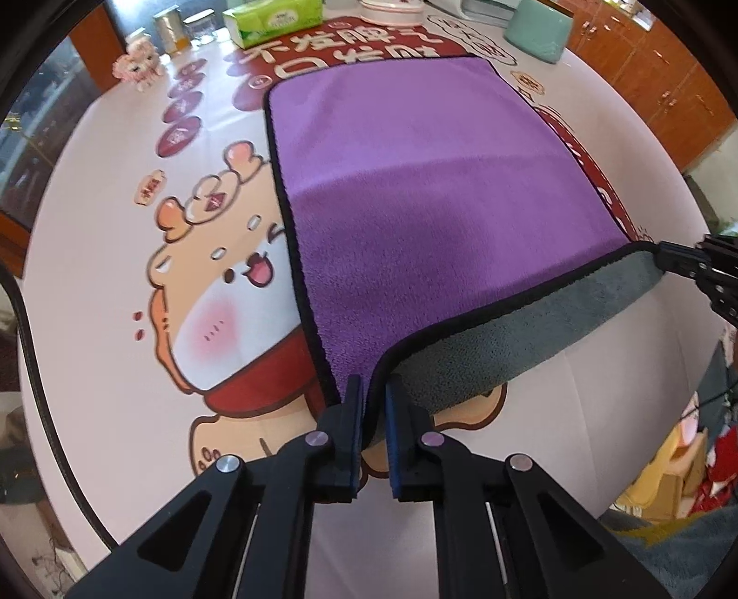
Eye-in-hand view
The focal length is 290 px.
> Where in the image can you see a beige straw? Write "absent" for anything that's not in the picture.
absent
> is there a purple towel here
True or false?
True
> which of the spot at 320,463 and the spot at 365,409 does the camera see from farther away
spot at 365,409
